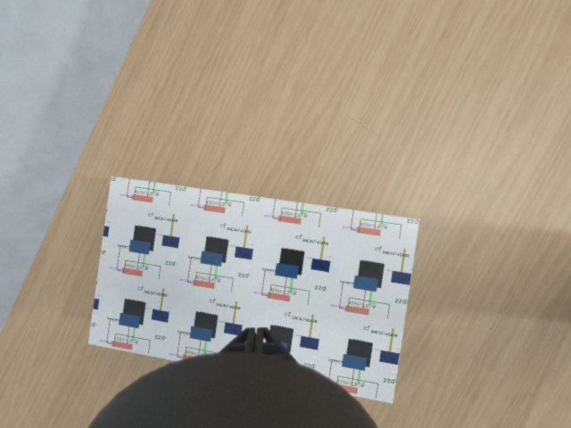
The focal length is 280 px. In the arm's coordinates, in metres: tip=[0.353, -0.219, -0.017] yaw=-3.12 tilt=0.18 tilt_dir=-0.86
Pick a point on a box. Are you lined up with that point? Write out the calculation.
Box: pixel (254, 275)
Going straight down, the gripper lands at: (273, 293)
Error right in the image ≈ -0.012 m
Error up in the image ≈ 0.011 m
Image right, in the arm's axes = (cos(yaw), sin(yaw)) = (cos(-3.12), sin(-3.12)) = (-1.000, -0.022)
Image up, in the arm's axes = (-sin(yaw), cos(yaw)) = (0.022, -1.000)
Move = error right * image right + error up * image up = -0.012 * (-1.000, -0.022) + 0.011 * (0.022, -1.000) = (0.012, -0.011) m
Goal = tip + move = (0.353, -0.219) + (0.012, -0.011) = (0.365, -0.230) m
Distance to move = sqrt(0.012^2 + (-0.011)^2) = 0.016 m
Lined up (within 0.02 m)? 0.016 < 0.02, so yes
